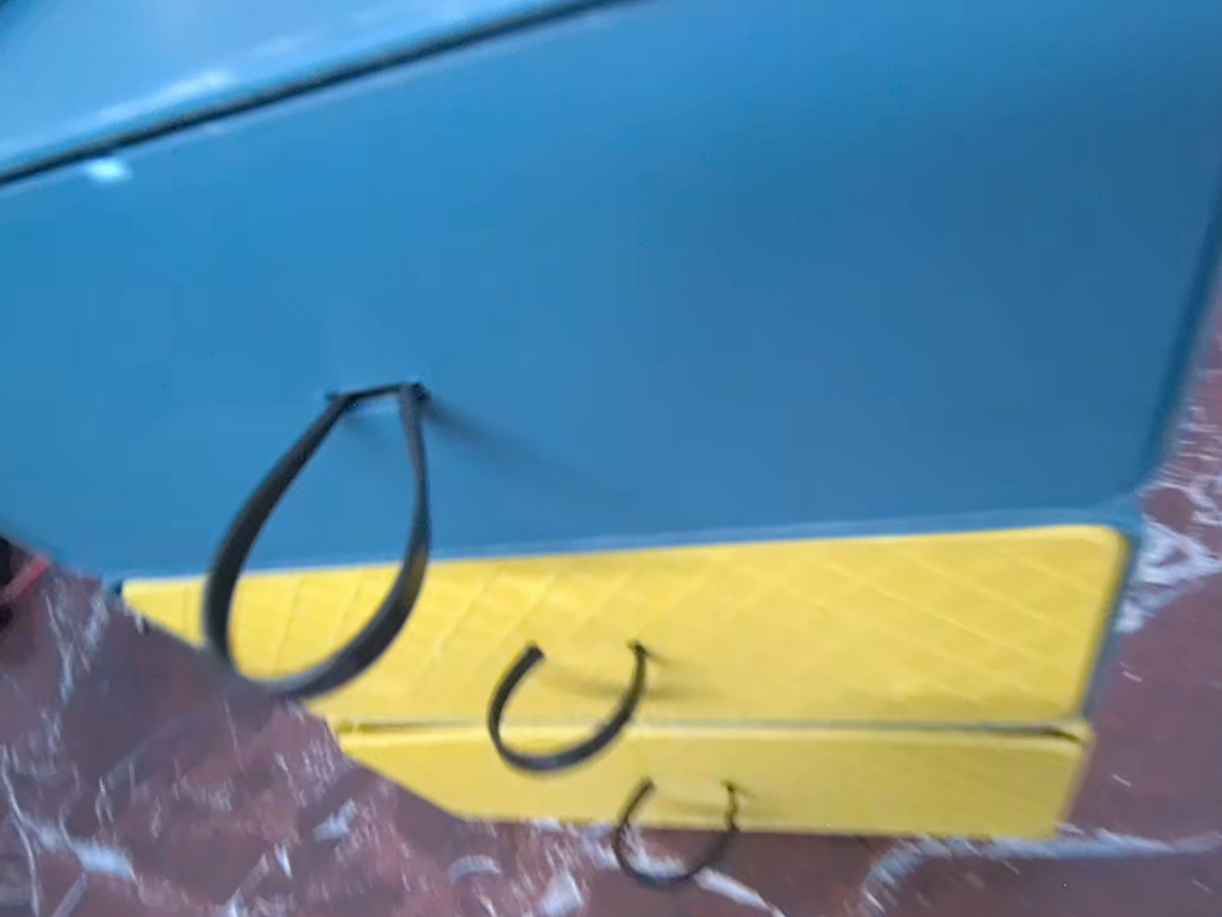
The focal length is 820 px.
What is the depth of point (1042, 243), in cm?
7.4
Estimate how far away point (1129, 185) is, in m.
0.07
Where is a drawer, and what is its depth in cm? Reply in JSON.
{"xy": [824, 778], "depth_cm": 19.7}
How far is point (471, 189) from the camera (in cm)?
7.8
